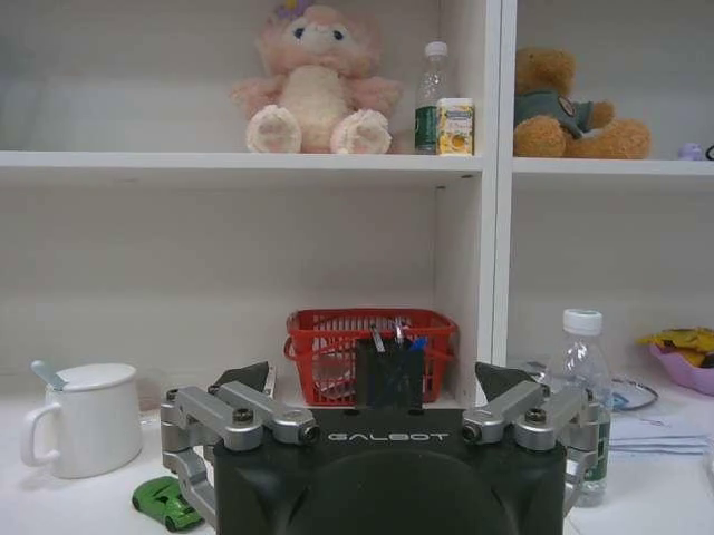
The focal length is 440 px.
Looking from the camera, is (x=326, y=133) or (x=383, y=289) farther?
(x=383, y=289)

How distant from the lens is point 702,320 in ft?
2.698

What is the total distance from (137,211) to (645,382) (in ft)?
3.008

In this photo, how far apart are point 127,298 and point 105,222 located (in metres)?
0.137

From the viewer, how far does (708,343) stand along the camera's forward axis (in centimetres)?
71.1

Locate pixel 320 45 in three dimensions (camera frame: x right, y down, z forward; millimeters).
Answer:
(-44, -326, 625)

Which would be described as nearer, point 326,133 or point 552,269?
point 326,133

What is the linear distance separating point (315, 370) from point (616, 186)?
21.45 inches

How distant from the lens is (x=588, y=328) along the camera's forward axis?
0.390 m

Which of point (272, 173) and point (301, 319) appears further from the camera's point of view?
point (301, 319)

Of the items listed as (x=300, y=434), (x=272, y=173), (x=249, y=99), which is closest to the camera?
(x=300, y=434)

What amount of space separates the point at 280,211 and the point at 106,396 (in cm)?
41.4

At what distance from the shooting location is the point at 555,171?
0.544 m

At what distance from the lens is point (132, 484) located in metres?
0.432

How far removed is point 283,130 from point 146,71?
0.367 meters

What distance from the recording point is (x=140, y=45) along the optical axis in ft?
2.399

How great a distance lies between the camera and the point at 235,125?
0.748 m

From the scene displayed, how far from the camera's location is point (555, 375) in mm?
407

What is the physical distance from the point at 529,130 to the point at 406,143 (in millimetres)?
223

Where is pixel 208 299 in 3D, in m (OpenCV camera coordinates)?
(-0.253, 0.049, 0.773)

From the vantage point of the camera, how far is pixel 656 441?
0.504m

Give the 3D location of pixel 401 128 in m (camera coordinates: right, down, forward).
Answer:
(0.085, -0.243, 0.741)

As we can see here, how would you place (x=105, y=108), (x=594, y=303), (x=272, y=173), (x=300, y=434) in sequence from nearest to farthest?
(x=300, y=434)
(x=272, y=173)
(x=105, y=108)
(x=594, y=303)
